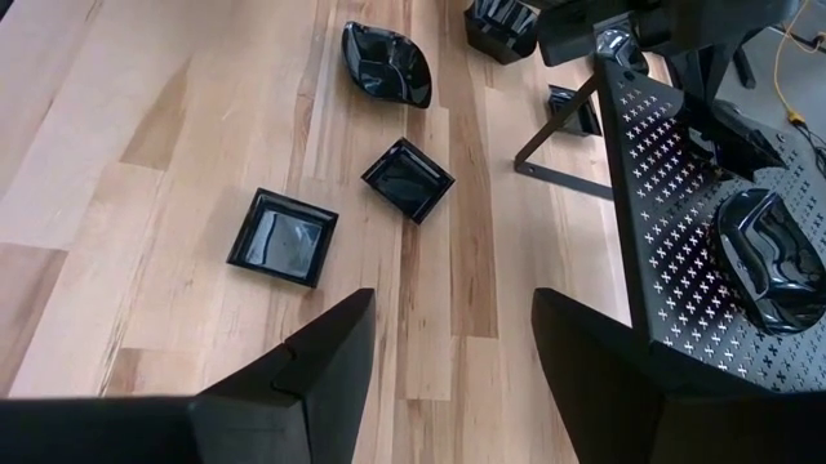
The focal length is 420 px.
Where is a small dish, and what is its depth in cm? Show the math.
Position in the image: (772, 263)
Opposite edges: (739, 192), (804, 329)
Size in pixels = √((804 - 739)² + (329 - 192)²) = 152 px
True size ≈ 8.9 cm
Depth = focal length × true size / size in pixels = 420 × 8.9 / 152 = 24.6 cm
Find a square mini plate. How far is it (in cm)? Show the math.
Position in the image: (282, 242)
Opposite edges: (243, 225), (326, 252)
Size in pixels = √((326 - 243)² + (252 - 225)²) = 87 px
True size ≈ 6.1 cm
Depth = focal length × true size / size in pixels = 420 × 6.1 / 87 = 29.4 cm
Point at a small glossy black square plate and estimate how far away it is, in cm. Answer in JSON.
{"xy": [581, 126], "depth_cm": 47.7}
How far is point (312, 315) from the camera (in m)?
0.30
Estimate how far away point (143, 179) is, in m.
0.29
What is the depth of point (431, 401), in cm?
30.5
